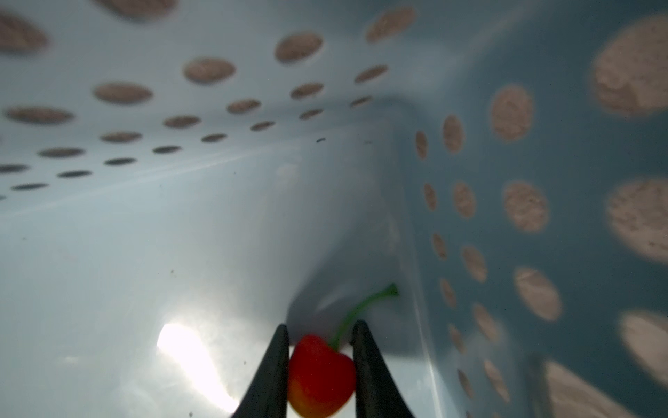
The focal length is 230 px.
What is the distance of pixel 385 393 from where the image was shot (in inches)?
2.42

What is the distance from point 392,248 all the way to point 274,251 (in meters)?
0.048

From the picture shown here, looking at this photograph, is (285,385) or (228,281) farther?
(228,281)

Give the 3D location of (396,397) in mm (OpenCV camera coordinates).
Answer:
(18, 46, 61)

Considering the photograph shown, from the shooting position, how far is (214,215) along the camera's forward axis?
92 mm

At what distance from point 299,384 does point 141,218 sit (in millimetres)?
81

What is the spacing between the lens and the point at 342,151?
0.294 feet

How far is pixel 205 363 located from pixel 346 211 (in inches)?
3.30

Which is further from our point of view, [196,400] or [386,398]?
[196,400]

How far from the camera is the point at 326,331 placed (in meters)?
0.097

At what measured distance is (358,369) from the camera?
76 mm

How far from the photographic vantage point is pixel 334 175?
0.298 ft

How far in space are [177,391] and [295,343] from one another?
0.054 meters

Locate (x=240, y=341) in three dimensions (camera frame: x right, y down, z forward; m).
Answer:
(-0.036, 0.053, 0.098)

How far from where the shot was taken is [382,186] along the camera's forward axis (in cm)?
9.2

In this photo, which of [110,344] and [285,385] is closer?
[285,385]

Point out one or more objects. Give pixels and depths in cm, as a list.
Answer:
- red berry (320,377): 7.7 cm

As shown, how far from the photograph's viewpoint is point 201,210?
0.299ft
